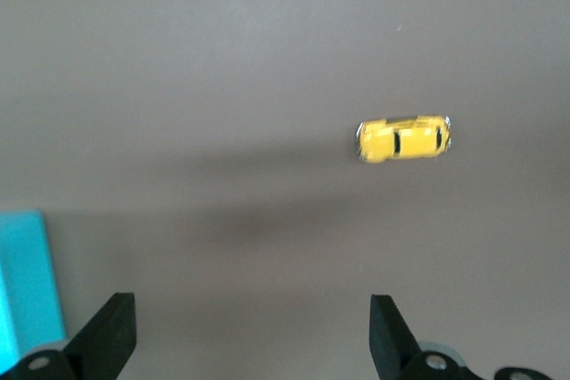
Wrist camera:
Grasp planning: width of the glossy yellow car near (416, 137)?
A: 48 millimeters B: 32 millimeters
A
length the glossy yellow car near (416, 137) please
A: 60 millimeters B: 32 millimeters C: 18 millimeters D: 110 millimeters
D
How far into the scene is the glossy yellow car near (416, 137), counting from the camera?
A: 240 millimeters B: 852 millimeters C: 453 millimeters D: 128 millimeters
C
